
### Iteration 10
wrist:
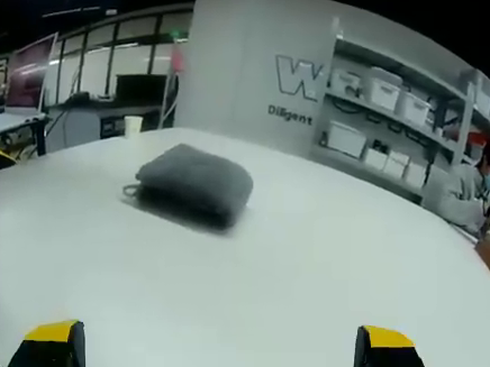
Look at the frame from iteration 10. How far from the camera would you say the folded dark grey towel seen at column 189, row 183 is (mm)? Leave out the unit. 362
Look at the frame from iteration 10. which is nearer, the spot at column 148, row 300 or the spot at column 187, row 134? spot at column 148, row 300

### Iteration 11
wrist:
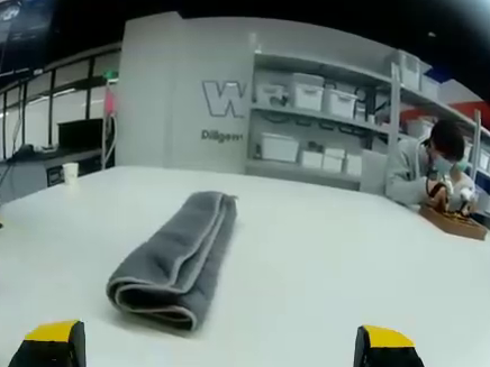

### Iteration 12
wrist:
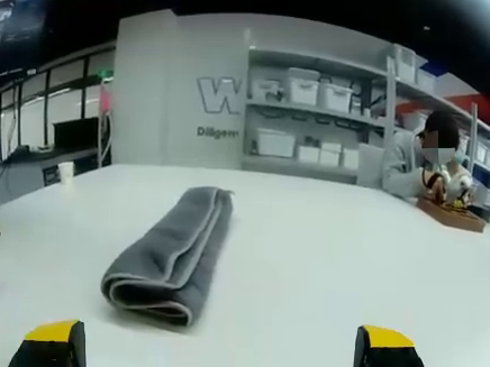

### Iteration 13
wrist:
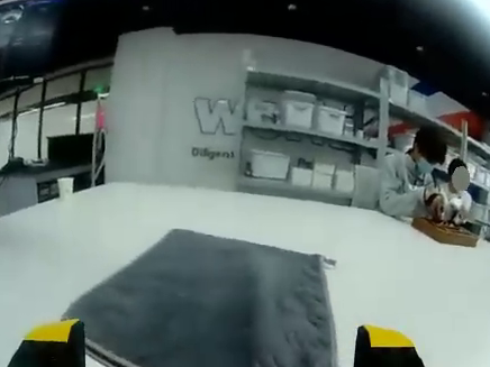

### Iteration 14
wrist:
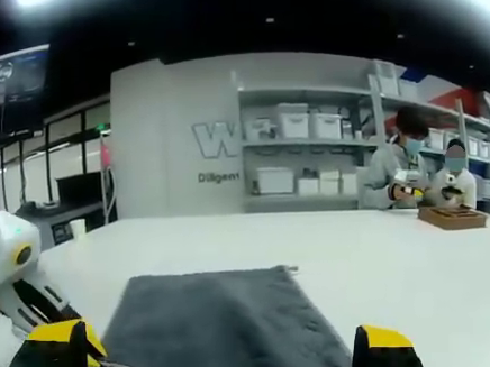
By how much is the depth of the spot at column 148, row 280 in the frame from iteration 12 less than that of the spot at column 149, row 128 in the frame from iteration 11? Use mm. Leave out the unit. 2476
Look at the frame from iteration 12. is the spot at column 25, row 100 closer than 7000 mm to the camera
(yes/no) yes

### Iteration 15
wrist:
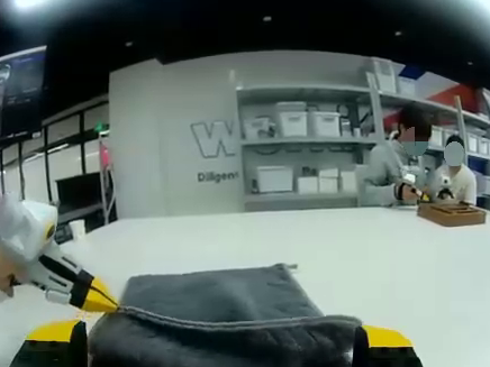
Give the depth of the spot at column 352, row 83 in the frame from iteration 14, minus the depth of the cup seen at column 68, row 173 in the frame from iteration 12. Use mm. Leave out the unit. 2046
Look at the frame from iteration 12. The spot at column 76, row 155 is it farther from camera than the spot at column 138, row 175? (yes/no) yes
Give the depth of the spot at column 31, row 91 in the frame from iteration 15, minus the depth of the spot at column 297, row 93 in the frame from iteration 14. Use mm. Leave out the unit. -1891
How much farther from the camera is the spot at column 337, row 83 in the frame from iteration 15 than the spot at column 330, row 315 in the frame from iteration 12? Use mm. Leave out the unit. 2559
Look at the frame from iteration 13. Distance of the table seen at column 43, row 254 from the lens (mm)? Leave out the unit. 330
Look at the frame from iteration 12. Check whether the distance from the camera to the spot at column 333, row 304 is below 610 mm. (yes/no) yes
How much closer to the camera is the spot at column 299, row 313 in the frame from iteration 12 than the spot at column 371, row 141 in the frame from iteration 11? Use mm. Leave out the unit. 2430
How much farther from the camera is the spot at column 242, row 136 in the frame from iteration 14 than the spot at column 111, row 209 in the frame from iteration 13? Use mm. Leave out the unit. 1783
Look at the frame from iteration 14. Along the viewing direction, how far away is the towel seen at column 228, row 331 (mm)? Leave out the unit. 278
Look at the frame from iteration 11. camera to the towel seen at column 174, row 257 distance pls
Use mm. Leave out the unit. 291
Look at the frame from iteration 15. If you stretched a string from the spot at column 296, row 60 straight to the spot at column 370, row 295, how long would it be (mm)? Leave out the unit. 3129
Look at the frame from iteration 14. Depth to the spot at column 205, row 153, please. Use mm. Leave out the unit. 2905
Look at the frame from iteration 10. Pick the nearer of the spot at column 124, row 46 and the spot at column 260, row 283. spot at column 260, row 283
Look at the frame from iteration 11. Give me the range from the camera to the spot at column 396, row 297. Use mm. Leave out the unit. 314
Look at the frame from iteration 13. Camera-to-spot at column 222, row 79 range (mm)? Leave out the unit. 2739
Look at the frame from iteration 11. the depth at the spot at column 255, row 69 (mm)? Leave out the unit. 2585
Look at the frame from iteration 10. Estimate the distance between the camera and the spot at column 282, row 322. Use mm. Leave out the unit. 223
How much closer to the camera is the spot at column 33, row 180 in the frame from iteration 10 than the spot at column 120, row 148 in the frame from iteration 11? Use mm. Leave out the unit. 2301
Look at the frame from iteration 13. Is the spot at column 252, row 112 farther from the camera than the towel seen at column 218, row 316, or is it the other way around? spot at column 252, row 112
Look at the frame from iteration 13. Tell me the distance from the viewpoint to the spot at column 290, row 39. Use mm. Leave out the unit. 2675
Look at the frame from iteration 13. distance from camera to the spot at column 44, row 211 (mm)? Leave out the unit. 579
